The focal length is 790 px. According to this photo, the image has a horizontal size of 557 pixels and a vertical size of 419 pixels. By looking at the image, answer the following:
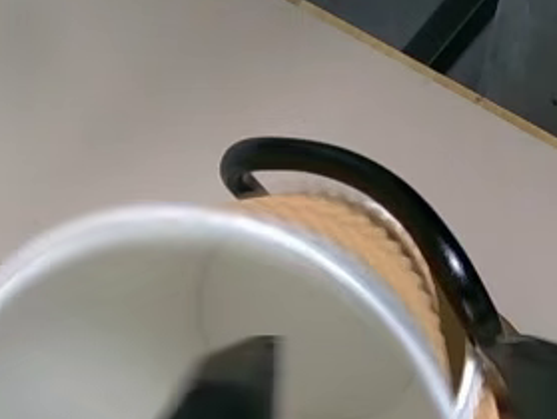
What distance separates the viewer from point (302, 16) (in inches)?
12.11

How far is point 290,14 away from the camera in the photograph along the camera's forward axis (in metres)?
0.31

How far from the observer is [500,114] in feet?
0.87

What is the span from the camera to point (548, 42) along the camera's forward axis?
16.81 inches

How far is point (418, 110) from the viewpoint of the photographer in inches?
10.87

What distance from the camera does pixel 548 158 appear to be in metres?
0.25
